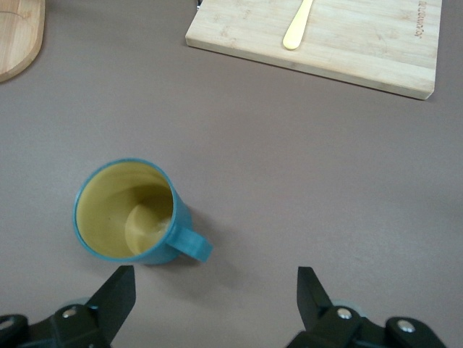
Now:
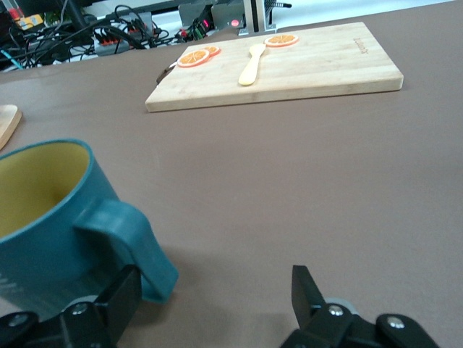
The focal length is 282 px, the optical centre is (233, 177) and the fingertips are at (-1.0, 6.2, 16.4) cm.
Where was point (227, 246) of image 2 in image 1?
[244, 222]
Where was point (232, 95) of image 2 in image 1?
[273, 57]
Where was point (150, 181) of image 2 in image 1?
[187, 143]
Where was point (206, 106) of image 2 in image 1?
[245, 58]
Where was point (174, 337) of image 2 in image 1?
[204, 277]
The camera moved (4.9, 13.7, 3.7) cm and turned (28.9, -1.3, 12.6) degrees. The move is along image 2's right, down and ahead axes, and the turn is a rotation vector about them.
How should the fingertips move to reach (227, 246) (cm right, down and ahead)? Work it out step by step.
In image 1: (244, 222)
Lens distortion: small
Without the rotation = (244, 222) rotated by (-28.9, 1.3, -12.6) degrees = (285, 390)
Parallax in y = 390 − 246 = 144 px
Pixels from centre = 390 − 177 = 213 px
Depth = (focal length × move down − pixels from centre × move ahead) ÷ parallax = (282 × 13.7 − 213 × 3.7) ÷ 144 = (3863.4 − 788.1) ÷ 144 = 3075.3 ÷ 144 = 21.4 cm
Right of the camera = (x − centre x) × depth ÷ focal length = (227 − 233) × 21.4 ÷ 282 = -0.5 cm
Down from the camera = (y − centre y) × depth ÷ focal length = (246 − 177) × 21.4 ÷ 282 = 5.2 cm
Offset = (right, down, depth) − fingertips = (-0.5, 5.2, 21.4) − (-1.0, 6.2, 16.4) = (0.5, -1.0, 5.0) cm
Between the fingers? no
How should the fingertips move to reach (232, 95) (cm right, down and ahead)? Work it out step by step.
In image 1: (273, 57)
Lens distortion: small
Without the rotation = (273, 57) rotated by (-28.9, 1.3, -12.6) degrees = (266, 199)
Parallax in y = 199 − 95 = 104 px
Pixels from centre = 199 − 177 = 22 px
Depth = (focal length × move down − pixels from centre × move ahead) ÷ parallax = (282 × 13.7 − 22 × 3.7) ÷ 104 = (3863.4 − 81.4) ÷ 104 = 3782 ÷ 104 = 36.4 cm
Right of the camera = (x − centre x) × depth ÷ focal length = (232 − 233) × 36.4 ÷ 282 = -0.1 cm
Down from the camera = (y − centre y) × depth ÷ focal length = (95 − 177) × 36.4 ÷ 282 = -10.6 cm
Offset = (right, down, depth) − fingertips = (-0.1, -10.6, 36.4) − (-1.0, 6.2, 16.4) = (0.9, -16.8, 20.0) cm
Between the fingers? no
